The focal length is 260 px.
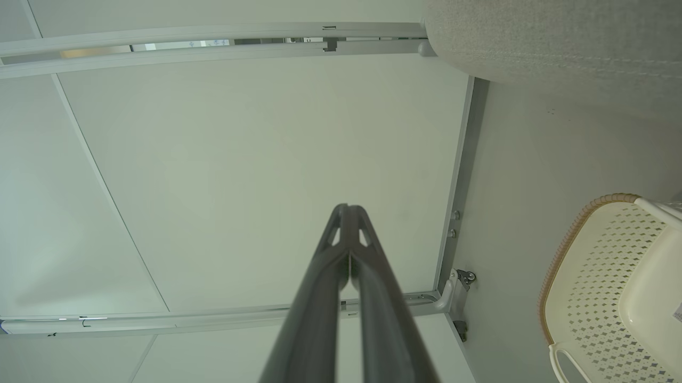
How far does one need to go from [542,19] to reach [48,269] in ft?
5.29

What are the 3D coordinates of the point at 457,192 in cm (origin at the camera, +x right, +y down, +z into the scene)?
(44.3, 0.5, 97.3)

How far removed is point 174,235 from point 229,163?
37.2 centimetres

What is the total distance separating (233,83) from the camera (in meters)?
0.74

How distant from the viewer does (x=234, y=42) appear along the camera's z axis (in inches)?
27.51

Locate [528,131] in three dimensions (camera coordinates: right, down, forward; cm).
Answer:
(47.3, -14.9, 63.9)

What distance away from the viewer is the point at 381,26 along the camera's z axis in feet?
2.25

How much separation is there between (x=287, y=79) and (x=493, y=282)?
0.89 metres

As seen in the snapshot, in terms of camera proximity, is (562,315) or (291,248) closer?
(562,315)

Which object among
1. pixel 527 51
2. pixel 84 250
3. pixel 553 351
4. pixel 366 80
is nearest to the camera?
pixel 527 51

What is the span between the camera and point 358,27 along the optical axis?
68.6 centimetres

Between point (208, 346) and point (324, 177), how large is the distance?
78.3 centimetres

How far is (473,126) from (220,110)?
0.79m

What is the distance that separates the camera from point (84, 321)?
1.07m

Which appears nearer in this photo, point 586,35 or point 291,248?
point 586,35

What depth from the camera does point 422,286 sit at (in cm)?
112.5

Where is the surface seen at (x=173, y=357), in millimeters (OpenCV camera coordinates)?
(-612, 619, 942)

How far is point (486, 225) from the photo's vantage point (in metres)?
0.85

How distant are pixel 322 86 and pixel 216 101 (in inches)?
12.30

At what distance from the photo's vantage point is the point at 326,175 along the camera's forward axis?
2.867 feet

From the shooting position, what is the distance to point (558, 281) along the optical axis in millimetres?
413

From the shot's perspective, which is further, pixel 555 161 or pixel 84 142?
pixel 84 142

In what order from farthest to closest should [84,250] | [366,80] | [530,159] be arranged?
[84,250], [366,80], [530,159]
